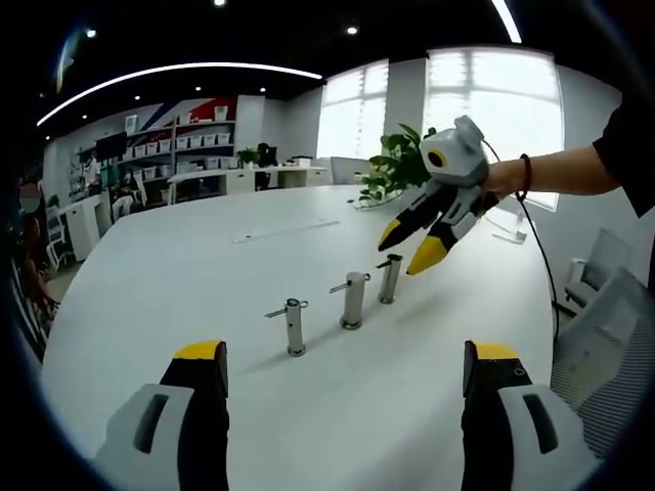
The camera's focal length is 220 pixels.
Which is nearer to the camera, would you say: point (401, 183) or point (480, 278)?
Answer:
Point (480, 278).
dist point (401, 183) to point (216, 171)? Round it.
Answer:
About 315 cm.
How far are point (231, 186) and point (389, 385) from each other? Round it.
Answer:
About 299 cm.
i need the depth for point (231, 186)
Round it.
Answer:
About 257 cm.
